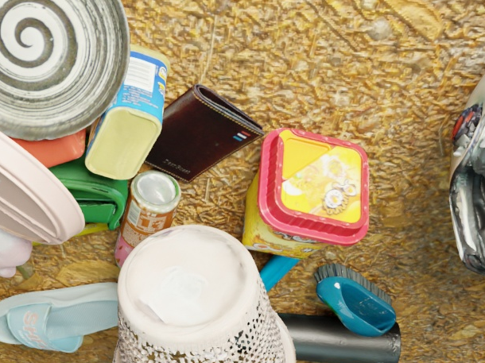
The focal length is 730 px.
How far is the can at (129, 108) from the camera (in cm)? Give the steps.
Edges: (162, 54), (103, 176)
Actual span across the line of sight ≈ 12.8 cm
Span in pixels = sqrt((162 - 103)^2 + (176 - 54)^2) = 136 px
Depth = focal length * actual span / span in pixels = 730 * 12.8 / 136 = 68.7 cm
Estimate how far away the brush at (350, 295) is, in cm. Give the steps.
Edges: (315, 272), (391, 328)
Actual span across the line of sight ≈ 12.2 cm
Span in pixels = sqrt((391 - 315)^2 + (328 - 272)^2) = 94 px
Depth = focal length * actual span / span in pixels = 730 * 12.2 / 94 = 94.7 cm
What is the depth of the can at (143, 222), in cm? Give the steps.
Edges: (143, 171), (121, 265)
Actual span across the line of sight ≈ 11.3 cm
Span in pixels = sqrt((143 - 121)^2 + (265 - 171)^2) = 97 px
Depth = focal length * actual span / span in pixels = 730 * 11.3 / 97 = 85.0 cm
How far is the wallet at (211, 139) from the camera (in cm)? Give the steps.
Edges: (146, 162), (235, 106)
Actual span across the line of sight ≈ 11.0 cm
Span in pixels = sqrt((235 - 146)^2 + (162 - 106)^2) = 105 px
Depth = focal length * actual span / span in pixels = 730 * 11.0 / 105 = 76.5 cm
